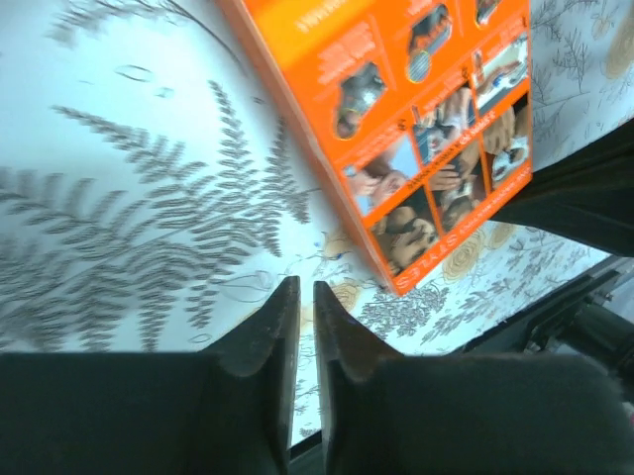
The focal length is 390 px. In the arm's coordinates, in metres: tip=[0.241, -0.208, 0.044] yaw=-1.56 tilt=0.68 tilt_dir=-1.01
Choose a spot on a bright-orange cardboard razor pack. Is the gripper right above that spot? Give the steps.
Bright-orange cardboard razor pack: pixel (401, 96)
Where the gripper would land: (270, 255)
Gap right in the image: about 0.039 m
Gap up in the image: about 0.067 m
Image right, in the arm's axes = (cos(yaw), sin(yaw)) = (cos(-1.56), sin(-1.56)) = (0.011, -1.000)
Image up, in the arm's axes = (-sin(yaw), cos(yaw)) = (1.000, 0.011)
Move = gap right * image right + gap up * image up = 0.039 * (0.011, -1.000) + 0.067 * (1.000, 0.011) = (0.067, -0.038) m
Target = tip + move = (0.241, -0.208) + (0.067, -0.038) = (0.308, -0.246) m
Distance to move = sqrt(0.067^2 + (-0.038)^2) = 0.077 m
Lined up (within 0.02 m)? 0.077 >= 0.02, so no
